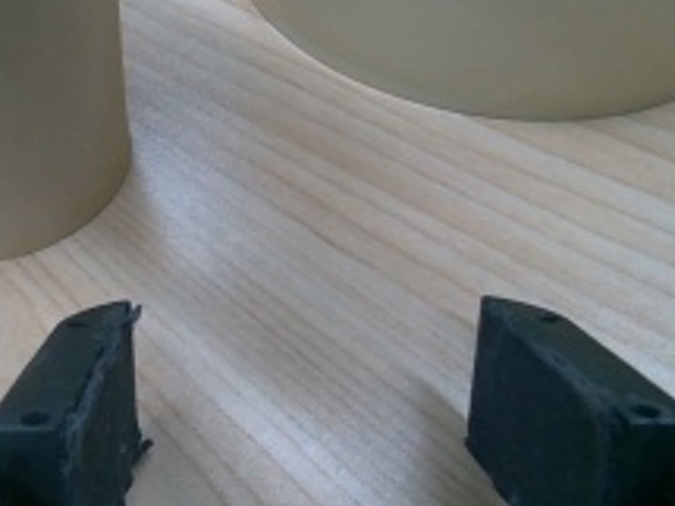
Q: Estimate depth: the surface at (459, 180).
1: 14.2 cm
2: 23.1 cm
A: 1
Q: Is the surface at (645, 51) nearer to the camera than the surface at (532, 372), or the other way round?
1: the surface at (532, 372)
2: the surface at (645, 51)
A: 1
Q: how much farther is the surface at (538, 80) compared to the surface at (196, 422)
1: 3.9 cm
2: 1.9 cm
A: 1
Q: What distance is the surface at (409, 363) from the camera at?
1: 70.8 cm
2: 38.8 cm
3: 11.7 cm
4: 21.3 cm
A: 3
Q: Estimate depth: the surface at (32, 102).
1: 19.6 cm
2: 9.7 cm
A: 2
